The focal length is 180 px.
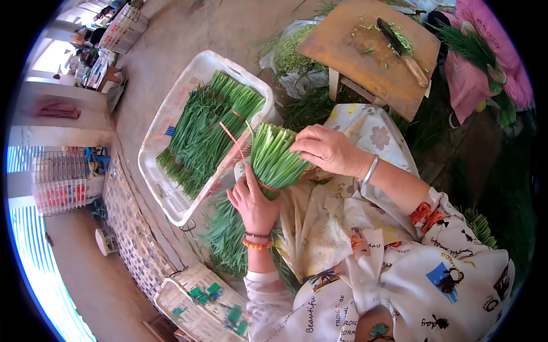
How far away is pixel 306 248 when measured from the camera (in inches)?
14.44

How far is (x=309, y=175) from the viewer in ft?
1.578

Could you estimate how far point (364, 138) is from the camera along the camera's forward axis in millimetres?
424

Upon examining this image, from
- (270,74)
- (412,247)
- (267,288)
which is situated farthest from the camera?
(270,74)

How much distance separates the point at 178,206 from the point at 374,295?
2.823ft

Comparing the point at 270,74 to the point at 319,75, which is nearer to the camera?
the point at 319,75

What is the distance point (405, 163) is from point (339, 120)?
0.342 metres

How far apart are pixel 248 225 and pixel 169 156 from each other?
75.3 centimetres

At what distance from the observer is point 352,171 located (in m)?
0.258

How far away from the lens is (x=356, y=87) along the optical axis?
524mm

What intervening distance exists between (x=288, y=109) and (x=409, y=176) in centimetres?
71.7

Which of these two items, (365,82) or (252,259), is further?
(365,82)

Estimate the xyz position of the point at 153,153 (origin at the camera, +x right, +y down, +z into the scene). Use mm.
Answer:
(-672, -110, 785)

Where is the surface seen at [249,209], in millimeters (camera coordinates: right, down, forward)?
(-53, 70, 334)

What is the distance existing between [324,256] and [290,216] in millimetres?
147

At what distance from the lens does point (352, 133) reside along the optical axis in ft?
1.449

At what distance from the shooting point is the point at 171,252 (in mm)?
1199

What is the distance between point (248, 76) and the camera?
518 millimetres

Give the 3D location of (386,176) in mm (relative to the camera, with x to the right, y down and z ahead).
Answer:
(176, 5, 241)

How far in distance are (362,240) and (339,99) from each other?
715 mm

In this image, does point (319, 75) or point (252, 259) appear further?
point (319, 75)

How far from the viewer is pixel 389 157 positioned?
1.158ft

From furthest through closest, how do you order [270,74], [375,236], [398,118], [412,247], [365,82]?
[270,74] > [398,118] > [365,82] > [375,236] > [412,247]
